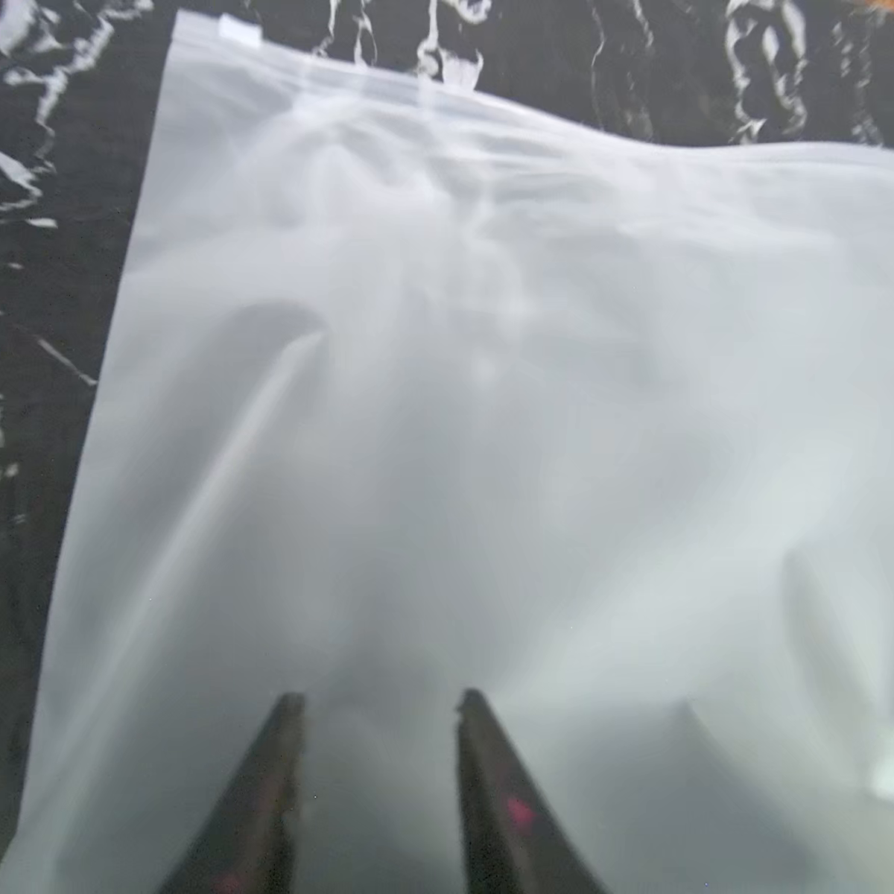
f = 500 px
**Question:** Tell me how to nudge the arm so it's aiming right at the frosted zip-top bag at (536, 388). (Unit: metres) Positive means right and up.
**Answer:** [0.042, 0.036]

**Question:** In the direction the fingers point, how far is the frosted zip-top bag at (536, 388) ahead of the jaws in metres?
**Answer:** 0.067

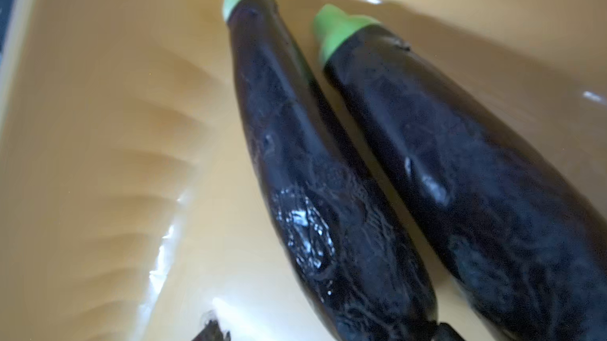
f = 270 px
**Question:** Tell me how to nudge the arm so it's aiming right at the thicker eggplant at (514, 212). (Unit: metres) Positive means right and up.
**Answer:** [0.047, 0.052]

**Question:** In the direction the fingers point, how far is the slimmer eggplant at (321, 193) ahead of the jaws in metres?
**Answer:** 0.007

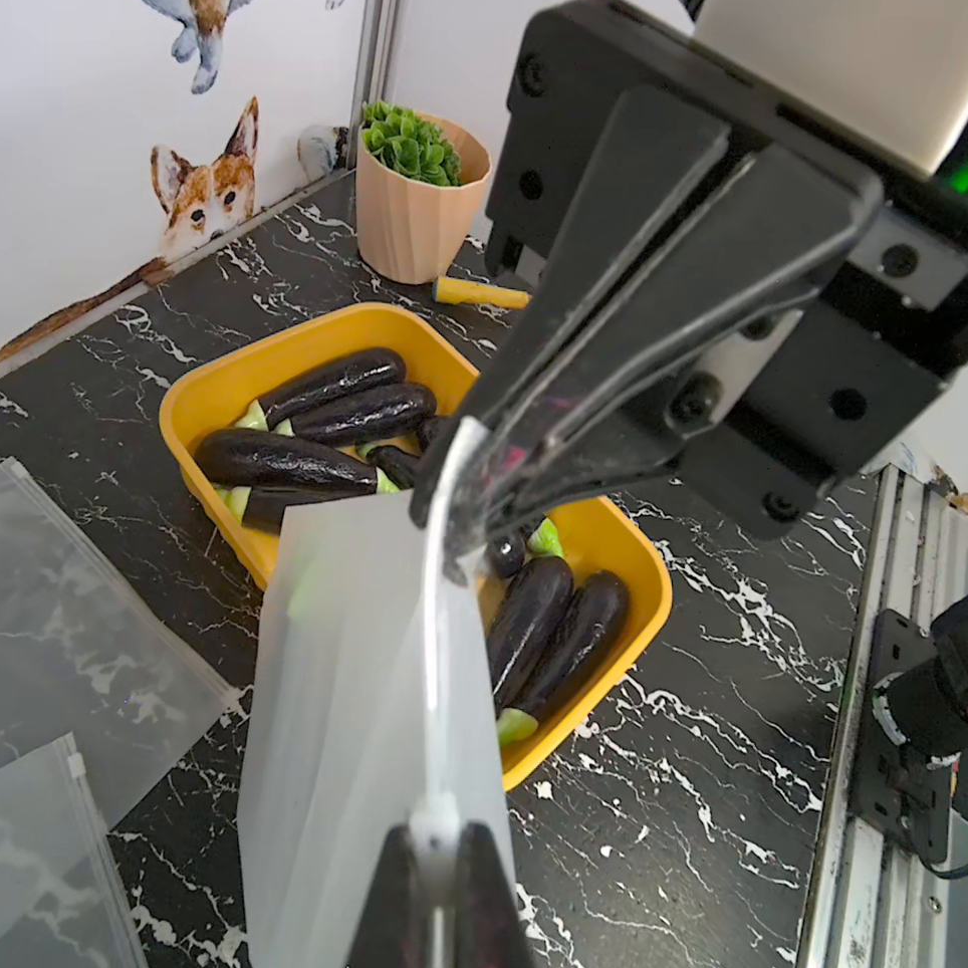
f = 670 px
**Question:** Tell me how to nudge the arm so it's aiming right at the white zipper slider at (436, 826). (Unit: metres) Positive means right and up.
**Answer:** [-0.001, 0.016]

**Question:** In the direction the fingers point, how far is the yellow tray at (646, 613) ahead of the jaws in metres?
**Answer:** 0.336

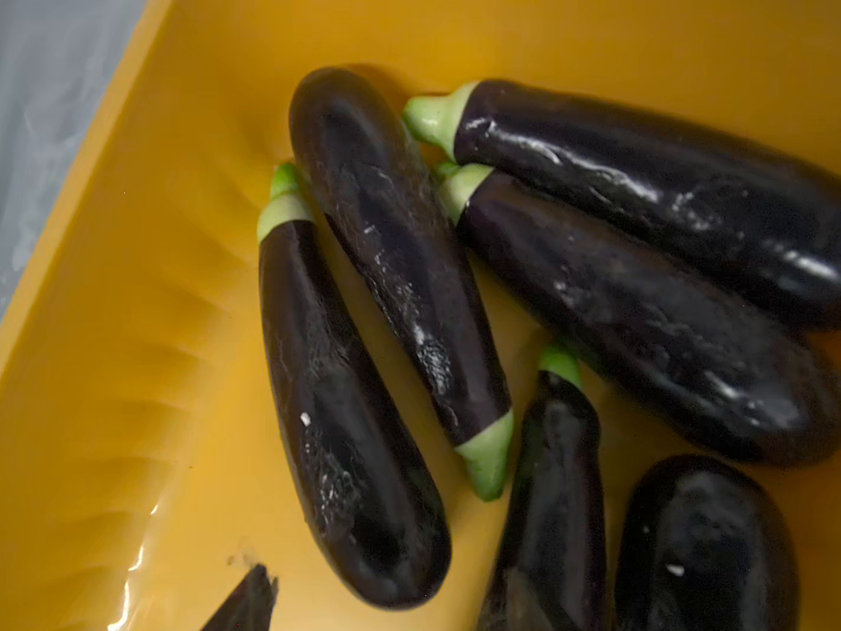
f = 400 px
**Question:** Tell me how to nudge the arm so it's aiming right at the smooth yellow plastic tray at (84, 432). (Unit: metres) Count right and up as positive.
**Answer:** [-0.102, 0.009]

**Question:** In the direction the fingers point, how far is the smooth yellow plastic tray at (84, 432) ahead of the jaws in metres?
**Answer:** 0.045

